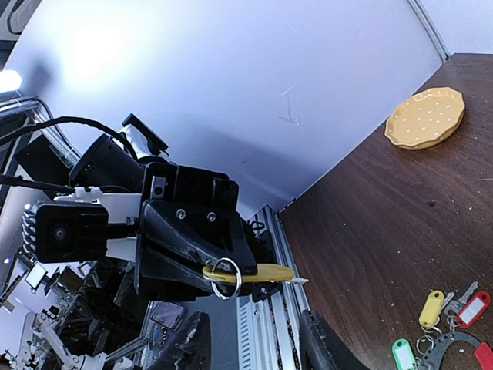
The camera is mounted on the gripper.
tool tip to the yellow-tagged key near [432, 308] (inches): 10.8
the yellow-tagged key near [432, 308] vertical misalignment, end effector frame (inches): down: 5.6
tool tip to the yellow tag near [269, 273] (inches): 1.4
